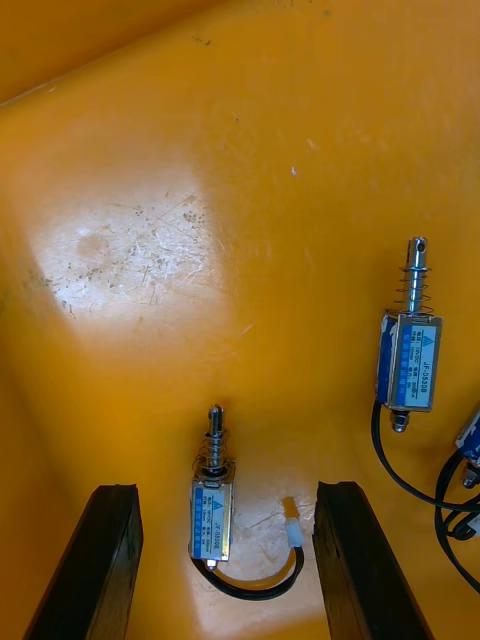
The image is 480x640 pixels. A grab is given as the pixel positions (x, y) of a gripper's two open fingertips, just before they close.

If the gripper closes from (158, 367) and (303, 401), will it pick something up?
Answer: No

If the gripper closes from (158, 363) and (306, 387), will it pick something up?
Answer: No

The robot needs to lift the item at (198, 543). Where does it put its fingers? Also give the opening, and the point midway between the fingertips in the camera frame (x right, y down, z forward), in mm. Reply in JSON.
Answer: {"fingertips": [[165, 469], [263, 473]], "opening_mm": 36, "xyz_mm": [-6, 58, 141]}

